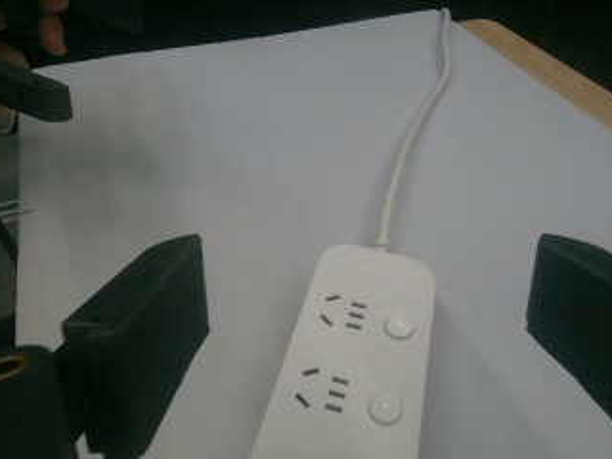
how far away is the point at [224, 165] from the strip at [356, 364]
roughly 8.0 inches
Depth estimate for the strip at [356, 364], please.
roughly 7.8 inches
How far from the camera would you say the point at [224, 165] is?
roughly 13.4 inches
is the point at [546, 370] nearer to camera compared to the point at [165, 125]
yes
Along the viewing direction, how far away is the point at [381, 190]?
roughly 12.8 inches
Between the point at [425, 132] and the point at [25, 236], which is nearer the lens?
the point at [25, 236]
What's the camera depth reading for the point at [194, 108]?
roughly 15.4 inches
